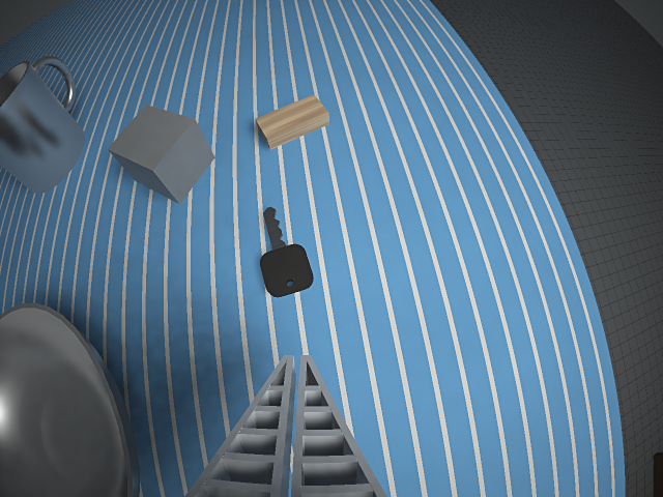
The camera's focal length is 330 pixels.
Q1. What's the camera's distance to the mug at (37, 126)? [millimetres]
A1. Around 181 mm.

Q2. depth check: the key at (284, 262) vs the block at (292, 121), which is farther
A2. The block.

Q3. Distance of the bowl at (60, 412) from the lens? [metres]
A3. 0.152 m or so.

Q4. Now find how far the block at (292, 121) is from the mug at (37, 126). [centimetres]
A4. 21.3 cm

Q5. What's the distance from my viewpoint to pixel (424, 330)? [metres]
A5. 0.174 m, roughly.

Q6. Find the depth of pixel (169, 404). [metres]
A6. 0.161 m or so.

